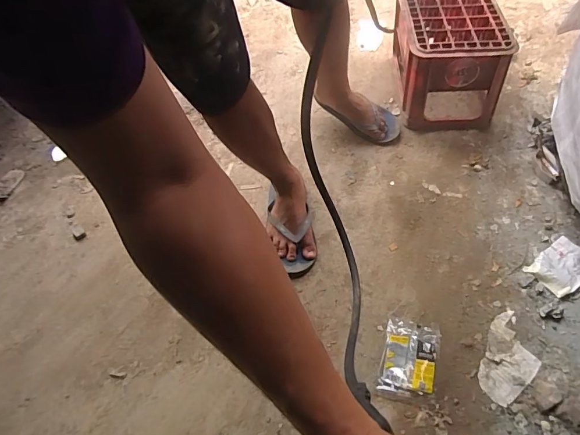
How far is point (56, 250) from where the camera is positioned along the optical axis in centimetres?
110.8

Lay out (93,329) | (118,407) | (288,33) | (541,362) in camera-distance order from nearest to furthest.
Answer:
(541,362) < (118,407) < (93,329) < (288,33)

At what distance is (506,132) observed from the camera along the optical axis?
1100 millimetres

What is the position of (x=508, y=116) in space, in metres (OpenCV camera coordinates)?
(0.674, -0.310, 1.131)

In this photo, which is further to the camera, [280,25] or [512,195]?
[280,25]

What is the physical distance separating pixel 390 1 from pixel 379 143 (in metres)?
1.022

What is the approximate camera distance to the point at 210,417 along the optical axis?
0.796 m

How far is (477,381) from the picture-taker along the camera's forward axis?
746 millimetres

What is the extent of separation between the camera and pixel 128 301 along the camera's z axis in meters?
0.984

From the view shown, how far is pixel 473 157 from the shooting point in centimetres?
106.0

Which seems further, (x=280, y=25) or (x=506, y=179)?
(x=280, y=25)

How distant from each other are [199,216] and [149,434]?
667 millimetres

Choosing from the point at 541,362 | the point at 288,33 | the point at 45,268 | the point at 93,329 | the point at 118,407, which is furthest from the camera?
the point at 288,33

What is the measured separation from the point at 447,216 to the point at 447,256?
0.118m

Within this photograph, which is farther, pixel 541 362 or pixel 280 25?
pixel 280 25

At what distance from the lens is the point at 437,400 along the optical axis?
741 millimetres

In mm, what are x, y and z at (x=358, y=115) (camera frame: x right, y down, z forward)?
(197, -289, 1095)

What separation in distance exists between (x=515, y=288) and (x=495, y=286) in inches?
1.64

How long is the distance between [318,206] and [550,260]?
0.569 m

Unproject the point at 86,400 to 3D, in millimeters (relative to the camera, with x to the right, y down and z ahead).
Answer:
(-407, 373, 879)

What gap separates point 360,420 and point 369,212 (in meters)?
0.734

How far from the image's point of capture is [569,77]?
3.155 feet

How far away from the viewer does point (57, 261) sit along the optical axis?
1090 millimetres
